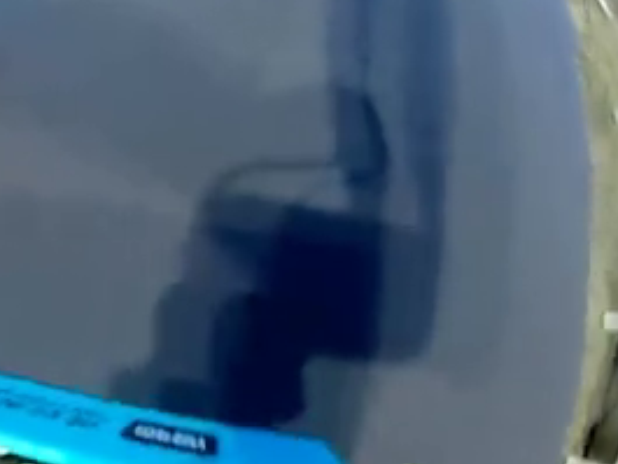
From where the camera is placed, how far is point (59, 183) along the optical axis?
0.348m

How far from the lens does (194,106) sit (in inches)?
14.84

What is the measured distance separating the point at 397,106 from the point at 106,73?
9.59 inches

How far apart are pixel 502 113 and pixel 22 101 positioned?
42.2cm

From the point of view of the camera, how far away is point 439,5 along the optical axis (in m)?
0.437

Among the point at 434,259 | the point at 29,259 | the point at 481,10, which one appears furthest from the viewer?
the point at 481,10

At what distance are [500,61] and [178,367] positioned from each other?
0.399 metres

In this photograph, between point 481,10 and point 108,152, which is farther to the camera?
point 481,10

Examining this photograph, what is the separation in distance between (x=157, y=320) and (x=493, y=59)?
384mm

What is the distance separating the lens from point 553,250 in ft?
1.340

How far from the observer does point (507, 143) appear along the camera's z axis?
419mm

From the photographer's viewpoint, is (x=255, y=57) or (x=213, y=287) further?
(x=255, y=57)

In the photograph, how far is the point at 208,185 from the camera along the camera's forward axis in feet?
1.202

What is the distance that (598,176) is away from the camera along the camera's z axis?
1373mm

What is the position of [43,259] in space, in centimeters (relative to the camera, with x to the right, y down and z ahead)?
(-20.0, 1.8, 33.5)

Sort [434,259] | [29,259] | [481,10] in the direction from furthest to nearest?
[481,10] > [434,259] > [29,259]

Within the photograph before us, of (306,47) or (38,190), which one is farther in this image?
(306,47)

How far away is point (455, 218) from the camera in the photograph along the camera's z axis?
395mm

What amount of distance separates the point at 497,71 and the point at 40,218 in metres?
0.424

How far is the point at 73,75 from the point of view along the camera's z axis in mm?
367

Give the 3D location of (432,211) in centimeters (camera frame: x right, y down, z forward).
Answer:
(10.1, -1.8, 39.3)

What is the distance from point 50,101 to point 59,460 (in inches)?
11.57

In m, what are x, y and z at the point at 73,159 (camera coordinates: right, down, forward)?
(-0.182, -0.061, 0.353)
